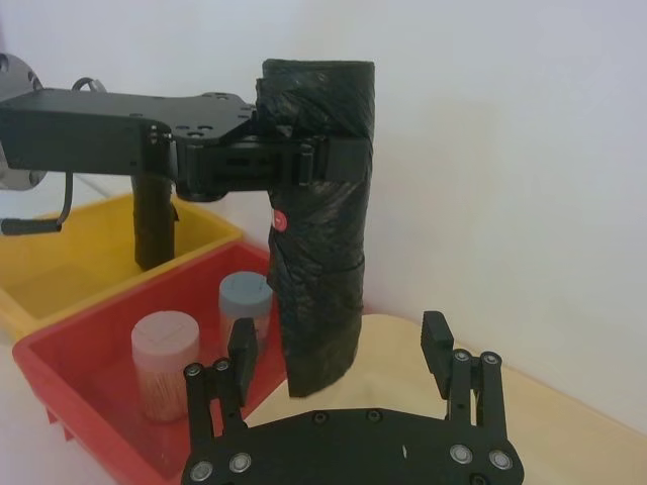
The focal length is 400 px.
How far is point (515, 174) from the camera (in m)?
0.296
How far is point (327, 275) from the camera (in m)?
0.182
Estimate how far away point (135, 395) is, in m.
0.341
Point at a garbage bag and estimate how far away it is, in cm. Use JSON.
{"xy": [308, 98], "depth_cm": 14.8}
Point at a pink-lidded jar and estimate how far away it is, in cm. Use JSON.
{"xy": [165, 338], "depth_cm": 29.8}
